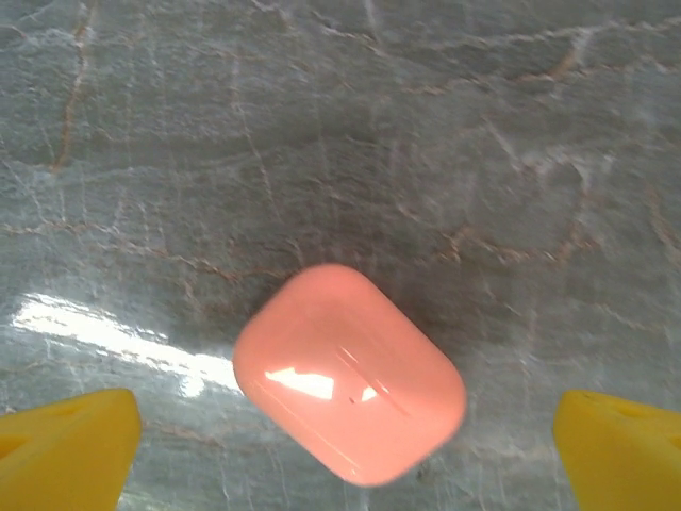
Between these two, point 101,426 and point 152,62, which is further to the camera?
point 152,62

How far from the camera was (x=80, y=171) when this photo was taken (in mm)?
109

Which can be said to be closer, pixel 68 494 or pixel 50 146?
pixel 68 494

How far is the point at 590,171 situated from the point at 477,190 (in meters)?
0.031

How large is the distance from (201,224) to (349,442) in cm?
6.9

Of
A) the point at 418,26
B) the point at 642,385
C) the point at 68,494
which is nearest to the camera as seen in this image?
the point at 68,494

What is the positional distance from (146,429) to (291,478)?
0.155ft

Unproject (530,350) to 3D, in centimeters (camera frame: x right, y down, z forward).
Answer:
(5.5, 2.9, 12.3)

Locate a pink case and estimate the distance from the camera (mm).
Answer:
(349, 373), 101 mm

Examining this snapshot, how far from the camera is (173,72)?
0.341ft

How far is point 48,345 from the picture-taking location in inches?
4.72

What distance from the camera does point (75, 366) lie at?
4.78 inches

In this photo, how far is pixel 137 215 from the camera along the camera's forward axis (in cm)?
11.2

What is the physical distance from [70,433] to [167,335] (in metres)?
0.048

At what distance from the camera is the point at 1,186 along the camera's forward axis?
4.32 inches

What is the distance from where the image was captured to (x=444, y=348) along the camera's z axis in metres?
0.122

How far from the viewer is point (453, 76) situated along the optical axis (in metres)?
0.105

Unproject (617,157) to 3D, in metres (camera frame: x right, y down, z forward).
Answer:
(0.073, -0.025, 0.110)
